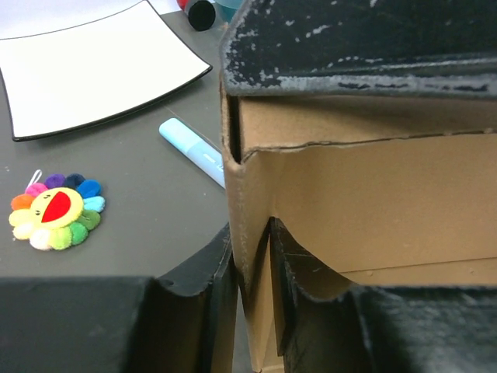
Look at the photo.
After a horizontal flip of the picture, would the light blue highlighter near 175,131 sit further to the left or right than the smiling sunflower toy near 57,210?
Left.

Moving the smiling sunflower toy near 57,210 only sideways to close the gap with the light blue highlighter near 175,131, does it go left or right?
Right.

